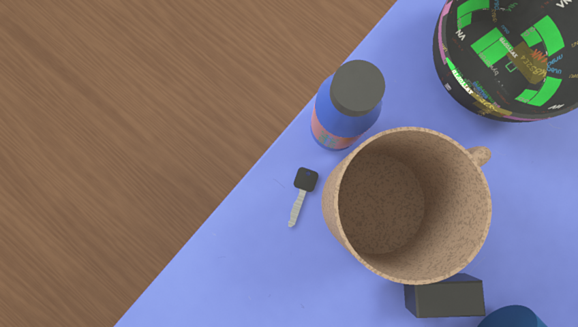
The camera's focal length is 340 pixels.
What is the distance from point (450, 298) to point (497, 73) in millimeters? Roughly 195 mm
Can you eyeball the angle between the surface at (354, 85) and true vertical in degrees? Roughly 90°
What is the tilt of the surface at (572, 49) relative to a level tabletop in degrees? Roughly 67°
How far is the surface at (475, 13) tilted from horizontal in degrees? Roughly 47°
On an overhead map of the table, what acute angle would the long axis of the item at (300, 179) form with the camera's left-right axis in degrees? Roughly 71°
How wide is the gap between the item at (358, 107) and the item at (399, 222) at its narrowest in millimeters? Roughly 7 mm
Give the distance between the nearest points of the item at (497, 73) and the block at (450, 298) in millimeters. Roughly 121 mm
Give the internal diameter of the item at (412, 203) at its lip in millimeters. Roughly 85 mm
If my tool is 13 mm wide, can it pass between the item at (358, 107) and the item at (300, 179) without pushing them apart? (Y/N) Y
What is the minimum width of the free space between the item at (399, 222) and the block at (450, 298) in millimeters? Roughly 19 mm
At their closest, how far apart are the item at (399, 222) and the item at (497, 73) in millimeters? Roughly 32 mm
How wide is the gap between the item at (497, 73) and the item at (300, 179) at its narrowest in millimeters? Roughly 123 mm
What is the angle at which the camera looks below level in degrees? Roughly 84°
